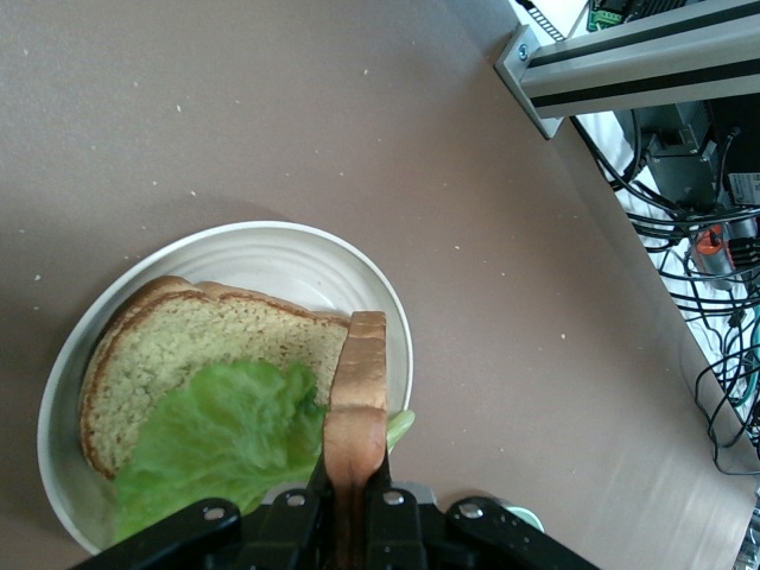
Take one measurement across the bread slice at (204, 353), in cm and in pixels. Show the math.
Physical size ≈ 11.8 cm
Edge pixels: (80, 397), (319, 313)
Size in the image = sqrt((319 - 80)^2 + (397 - 313)^2) = 253 px
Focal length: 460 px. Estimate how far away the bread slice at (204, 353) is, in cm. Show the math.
Distance = focal length * physical size / size in the image = 460 * 11.8 / 253 = 21.5 cm
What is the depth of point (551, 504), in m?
0.508
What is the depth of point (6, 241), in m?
0.192
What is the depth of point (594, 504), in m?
0.571
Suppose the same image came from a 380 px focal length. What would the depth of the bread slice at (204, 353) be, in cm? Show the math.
Distance = focal length * physical size / size in the image = 380 * 11.8 / 253 = 17.7 cm
